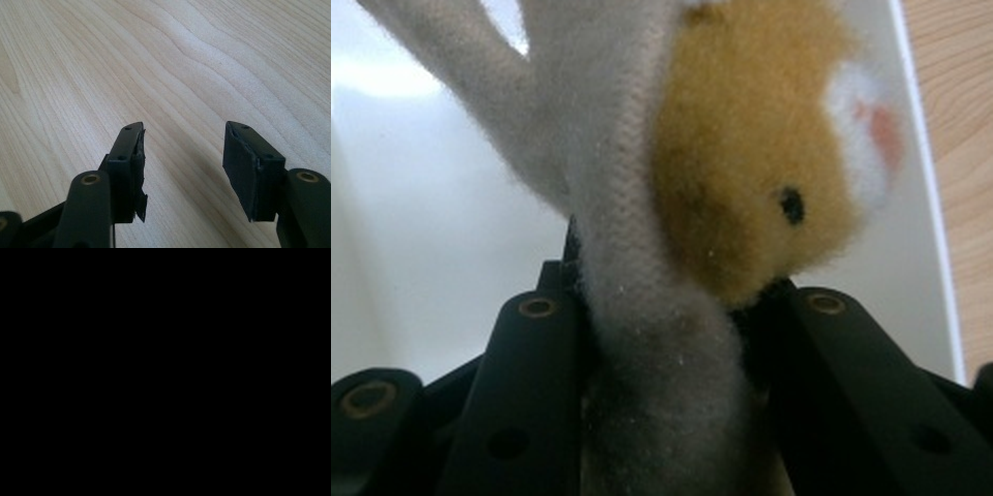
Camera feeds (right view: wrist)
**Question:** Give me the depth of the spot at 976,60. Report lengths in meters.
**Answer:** It's roughly 0.262 meters from the lens.

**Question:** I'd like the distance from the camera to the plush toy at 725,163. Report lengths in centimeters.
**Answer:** About 6.5 centimeters from the camera.

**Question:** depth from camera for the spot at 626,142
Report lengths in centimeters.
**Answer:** The depth is 6.8 centimeters.

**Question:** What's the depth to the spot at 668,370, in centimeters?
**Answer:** That's 7.5 centimeters.

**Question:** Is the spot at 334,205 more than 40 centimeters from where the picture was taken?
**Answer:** no

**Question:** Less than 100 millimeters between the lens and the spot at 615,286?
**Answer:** yes

